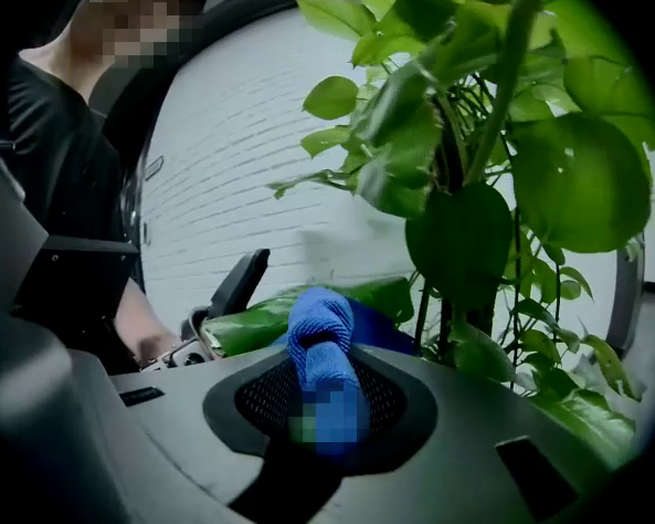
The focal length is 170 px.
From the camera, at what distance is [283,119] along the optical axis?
23.34 inches

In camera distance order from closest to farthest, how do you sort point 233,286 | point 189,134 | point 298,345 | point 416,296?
point 298,345 → point 233,286 → point 416,296 → point 189,134

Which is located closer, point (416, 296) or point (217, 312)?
point (217, 312)

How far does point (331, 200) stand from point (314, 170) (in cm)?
14.1

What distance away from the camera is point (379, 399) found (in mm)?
68

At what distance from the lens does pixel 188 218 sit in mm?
729

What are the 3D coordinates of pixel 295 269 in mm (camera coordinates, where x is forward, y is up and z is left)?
(623, -28, 121)

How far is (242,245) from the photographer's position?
2.183 feet

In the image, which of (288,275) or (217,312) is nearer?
(217,312)

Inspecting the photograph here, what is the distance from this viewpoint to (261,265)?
0.524ft

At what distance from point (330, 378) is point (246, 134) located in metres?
0.953

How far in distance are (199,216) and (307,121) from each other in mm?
691

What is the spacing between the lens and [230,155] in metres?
0.654

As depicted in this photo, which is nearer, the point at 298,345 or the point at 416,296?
the point at 298,345

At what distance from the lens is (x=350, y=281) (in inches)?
22.99

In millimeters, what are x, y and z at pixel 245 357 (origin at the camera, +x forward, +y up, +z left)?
(75, -50, 42)

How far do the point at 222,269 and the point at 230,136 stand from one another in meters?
0.672

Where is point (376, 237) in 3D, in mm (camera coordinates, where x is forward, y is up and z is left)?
(555, 85, -167)

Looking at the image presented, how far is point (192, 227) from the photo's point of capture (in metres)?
0.725

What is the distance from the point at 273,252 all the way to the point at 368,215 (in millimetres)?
385

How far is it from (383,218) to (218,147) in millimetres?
890

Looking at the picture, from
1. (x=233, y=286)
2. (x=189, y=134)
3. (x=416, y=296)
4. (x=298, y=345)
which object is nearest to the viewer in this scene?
(x=298, y=345)

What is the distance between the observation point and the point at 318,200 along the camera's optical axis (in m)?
0.587
